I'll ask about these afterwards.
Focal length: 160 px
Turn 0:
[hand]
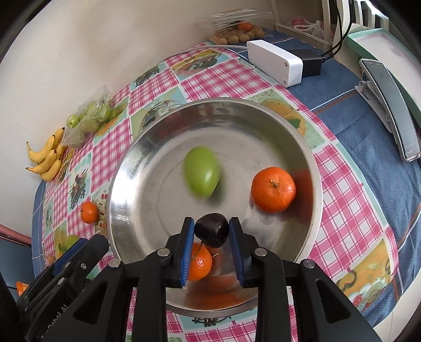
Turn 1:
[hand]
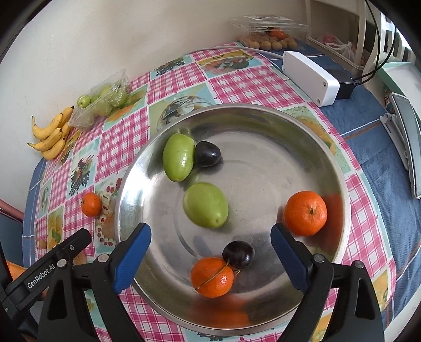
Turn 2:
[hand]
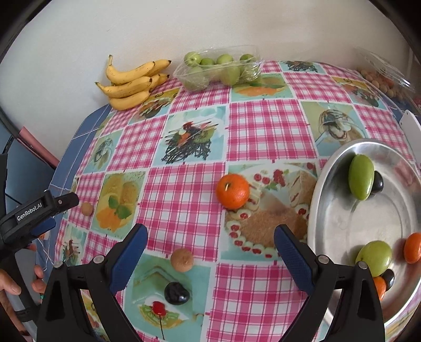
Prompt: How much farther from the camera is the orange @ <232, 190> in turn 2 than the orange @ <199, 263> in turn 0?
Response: 0.038 metres

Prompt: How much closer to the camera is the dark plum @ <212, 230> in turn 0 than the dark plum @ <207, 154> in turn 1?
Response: 0.056 metres

